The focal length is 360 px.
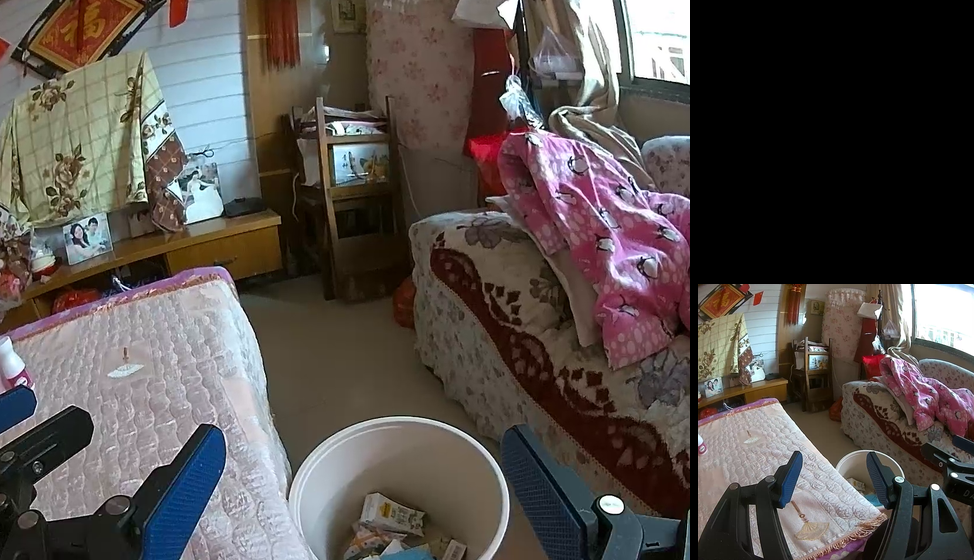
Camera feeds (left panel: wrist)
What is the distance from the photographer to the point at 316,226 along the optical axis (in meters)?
1.629

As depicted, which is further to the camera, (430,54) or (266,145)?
(266,145)

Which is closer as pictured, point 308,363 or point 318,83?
point 308,363

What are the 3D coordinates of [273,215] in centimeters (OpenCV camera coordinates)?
(-32.5, -29.7, 161.9)

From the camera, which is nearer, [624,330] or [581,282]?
[624,330]

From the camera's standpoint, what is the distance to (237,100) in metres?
1.643

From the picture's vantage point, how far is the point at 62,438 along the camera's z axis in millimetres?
102

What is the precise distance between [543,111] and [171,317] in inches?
55.69

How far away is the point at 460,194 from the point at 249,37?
135.0 cm

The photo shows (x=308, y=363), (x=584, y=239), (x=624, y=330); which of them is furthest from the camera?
(x=308, y=363)

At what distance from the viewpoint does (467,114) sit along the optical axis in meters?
1.480

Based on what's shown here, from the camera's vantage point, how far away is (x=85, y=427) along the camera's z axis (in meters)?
0.116

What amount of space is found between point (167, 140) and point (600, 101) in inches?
72.17

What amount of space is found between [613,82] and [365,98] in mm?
1280

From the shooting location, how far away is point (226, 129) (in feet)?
5.503

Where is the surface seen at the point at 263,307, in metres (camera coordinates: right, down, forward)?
(-0.384, 0.126, 1.675)

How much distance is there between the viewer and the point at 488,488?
37.3 cm

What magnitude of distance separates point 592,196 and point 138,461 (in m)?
0.828

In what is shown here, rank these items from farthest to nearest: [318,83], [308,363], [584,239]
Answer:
[318,83] → [308,363] → [584,239]

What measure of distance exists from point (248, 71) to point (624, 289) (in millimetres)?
1835

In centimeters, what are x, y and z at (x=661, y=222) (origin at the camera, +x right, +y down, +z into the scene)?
(58.5, -13.6, 48.1)

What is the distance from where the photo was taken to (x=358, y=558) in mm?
439

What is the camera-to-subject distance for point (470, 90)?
1413 mm
